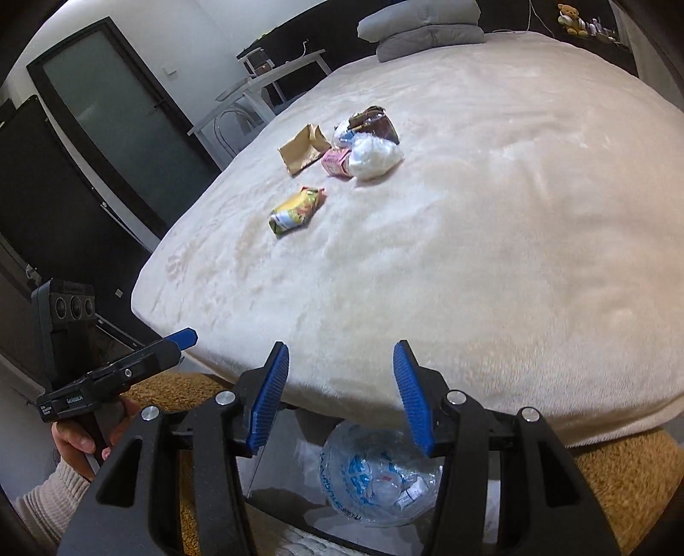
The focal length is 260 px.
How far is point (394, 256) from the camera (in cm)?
20.6
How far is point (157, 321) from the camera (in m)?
0.381
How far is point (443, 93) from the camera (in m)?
0.344
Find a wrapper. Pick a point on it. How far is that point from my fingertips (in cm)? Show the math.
Where the fingertips would meet: at (340, 356), depth ≈ 12.9 cm
Wrapper: at (296, 210), depth ≈ 26.9 cm
Forward = object depth - fingertip depth = 26.9 - 12.9 = 14.0 cm
Right of the fingertips ≈ -4.6 cm
Down from the fingertips ≈ -11.5 cm
Total distance = sqrt(forward^2 + right^2 + down^2) = sqrt(14.0^2 + (-4.6)^2 + (-11.5)^2) = 18.7 cm
